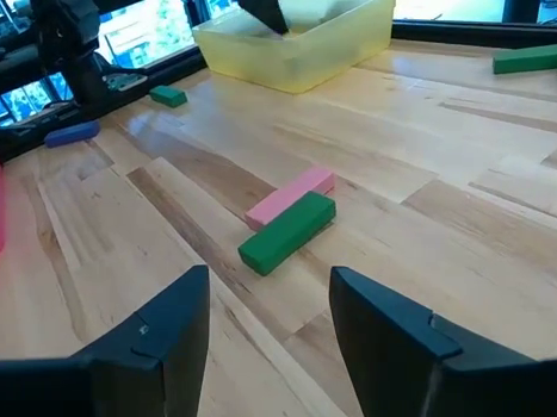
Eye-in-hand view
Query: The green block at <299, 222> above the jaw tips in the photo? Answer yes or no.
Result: Yes.
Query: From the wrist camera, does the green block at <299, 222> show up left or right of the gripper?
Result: Right.
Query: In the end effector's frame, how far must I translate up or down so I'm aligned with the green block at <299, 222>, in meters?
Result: 0.042 m down.
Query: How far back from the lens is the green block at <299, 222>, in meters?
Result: Approx. 0.266 m.
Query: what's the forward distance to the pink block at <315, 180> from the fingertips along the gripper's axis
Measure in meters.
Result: Approx. 0.195 m.
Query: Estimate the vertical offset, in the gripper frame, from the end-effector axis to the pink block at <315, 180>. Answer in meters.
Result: 0.025 m down.
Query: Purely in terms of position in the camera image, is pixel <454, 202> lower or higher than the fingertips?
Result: Higher.
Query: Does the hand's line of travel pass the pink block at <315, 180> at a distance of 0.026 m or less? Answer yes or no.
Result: No.
